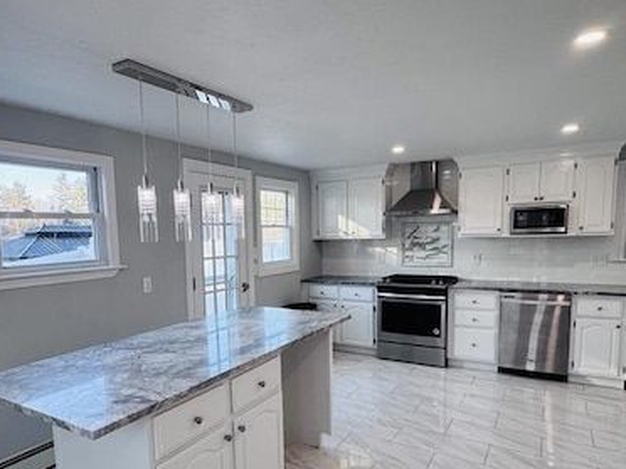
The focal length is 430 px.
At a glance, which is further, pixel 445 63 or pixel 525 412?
pixel 525 412

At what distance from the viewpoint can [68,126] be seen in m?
2.93

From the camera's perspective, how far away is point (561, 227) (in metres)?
4.56

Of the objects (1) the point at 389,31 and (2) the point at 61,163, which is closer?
(1) the point at 389,31

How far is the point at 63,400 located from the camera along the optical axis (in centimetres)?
145

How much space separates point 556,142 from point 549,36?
263 cm

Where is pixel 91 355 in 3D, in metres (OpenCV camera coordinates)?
(-1.14, 0.63, 2.05)

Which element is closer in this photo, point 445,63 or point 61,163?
point 445,63

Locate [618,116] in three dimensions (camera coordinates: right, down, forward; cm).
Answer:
(218, -82, 344)

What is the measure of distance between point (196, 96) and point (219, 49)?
55 centimetres

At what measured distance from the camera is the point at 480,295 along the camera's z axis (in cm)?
467

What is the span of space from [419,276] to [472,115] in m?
2.53

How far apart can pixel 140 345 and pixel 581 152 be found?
14.4 feet

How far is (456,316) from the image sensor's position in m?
4.77

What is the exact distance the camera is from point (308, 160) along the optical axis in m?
5.02

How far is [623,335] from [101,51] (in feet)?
15.4

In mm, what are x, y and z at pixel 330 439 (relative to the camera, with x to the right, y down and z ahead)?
(118, 1537, 3048)

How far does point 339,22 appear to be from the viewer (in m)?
1.81

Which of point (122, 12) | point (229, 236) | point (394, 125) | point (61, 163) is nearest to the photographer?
point (122, 12)

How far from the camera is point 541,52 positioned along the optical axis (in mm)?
2190

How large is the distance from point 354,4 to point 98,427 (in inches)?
67.1

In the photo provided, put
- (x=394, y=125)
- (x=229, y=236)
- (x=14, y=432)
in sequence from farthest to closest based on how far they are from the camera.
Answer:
(x=229, y=236) > (x=394, y=125) > (x=14, y=432)

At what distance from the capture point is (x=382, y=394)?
3.93 m
